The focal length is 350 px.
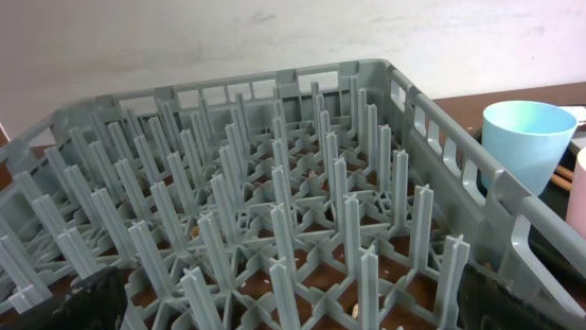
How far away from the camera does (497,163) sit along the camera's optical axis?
24.8 cm

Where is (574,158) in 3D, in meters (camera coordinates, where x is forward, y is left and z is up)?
(0.401, -0.333, 0.008)

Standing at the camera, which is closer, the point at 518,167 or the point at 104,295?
the point at 104,295

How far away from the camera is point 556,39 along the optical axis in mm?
564

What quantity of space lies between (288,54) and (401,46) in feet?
0.618

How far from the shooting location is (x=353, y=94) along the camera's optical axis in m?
0.477

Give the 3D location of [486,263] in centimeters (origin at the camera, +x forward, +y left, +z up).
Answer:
(26.5, -15.1, -7.7)

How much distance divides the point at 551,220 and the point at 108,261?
0.365 m

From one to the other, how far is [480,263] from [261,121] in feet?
1.241

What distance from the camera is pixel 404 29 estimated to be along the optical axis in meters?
0.557

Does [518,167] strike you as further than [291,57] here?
No

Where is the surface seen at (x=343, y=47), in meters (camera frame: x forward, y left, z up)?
(0.572, -0.085, 0.196)

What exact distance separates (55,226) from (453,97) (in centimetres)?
61.3

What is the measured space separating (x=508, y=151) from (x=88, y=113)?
22.49 inches

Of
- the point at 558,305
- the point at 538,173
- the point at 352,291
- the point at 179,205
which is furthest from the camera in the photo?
the point at 179,205

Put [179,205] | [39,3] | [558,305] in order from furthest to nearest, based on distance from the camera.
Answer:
[39,3] > [179,205] > [558,305]

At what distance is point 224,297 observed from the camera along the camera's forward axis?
28.4 centimetres

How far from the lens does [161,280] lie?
280 millimetres

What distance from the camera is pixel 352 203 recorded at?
249 millimetres

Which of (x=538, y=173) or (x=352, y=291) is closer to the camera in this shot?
(x=352, y=291)

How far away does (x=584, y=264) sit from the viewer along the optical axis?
17.1 cm

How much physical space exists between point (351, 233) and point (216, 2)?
1.451 ft

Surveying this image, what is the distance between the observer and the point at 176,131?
0.508 metres
